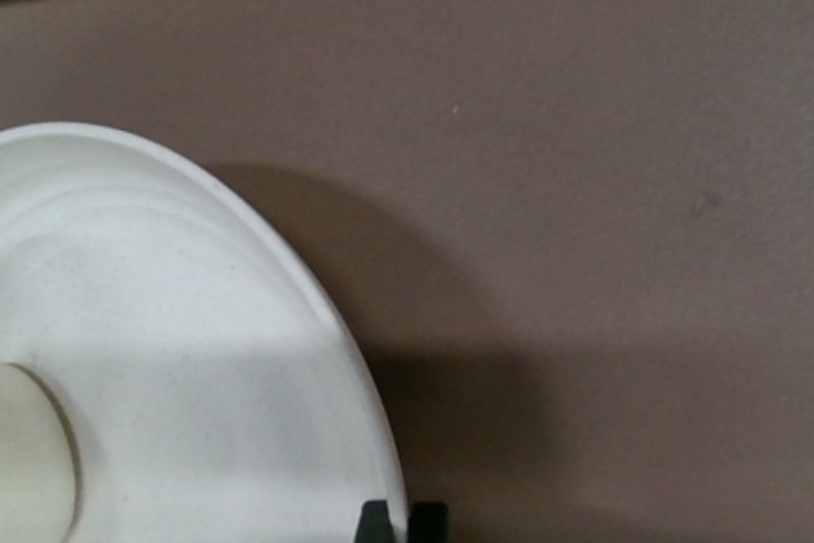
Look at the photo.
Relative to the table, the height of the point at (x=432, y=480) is 0.00 m.
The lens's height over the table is 0.17 m.
